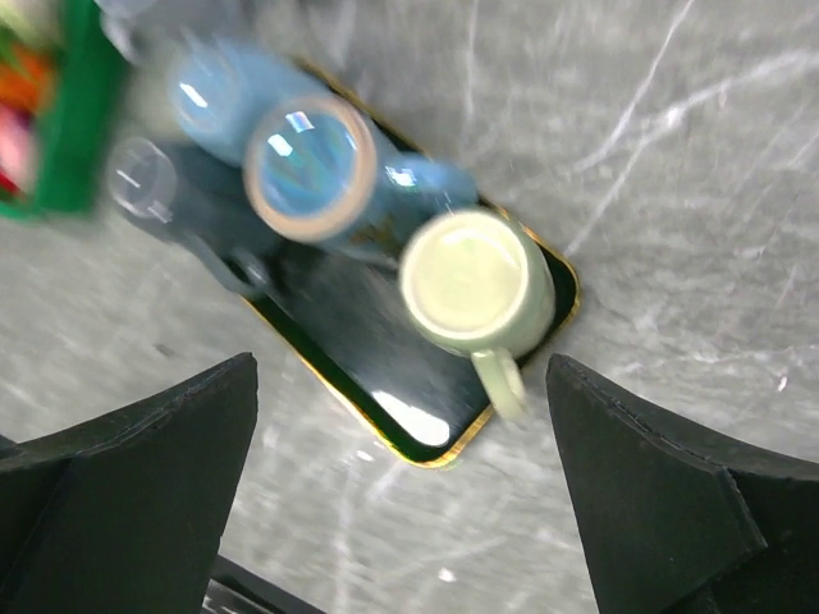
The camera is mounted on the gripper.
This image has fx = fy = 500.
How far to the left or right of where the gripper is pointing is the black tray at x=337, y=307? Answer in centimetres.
Something like 6.2 cm left.
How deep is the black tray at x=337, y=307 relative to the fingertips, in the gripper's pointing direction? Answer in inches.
Something like 7.0 in.
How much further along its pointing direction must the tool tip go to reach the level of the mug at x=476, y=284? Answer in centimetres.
10.3 cm ahead.
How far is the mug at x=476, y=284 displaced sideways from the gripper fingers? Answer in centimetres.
3.6 cm right, more or less.
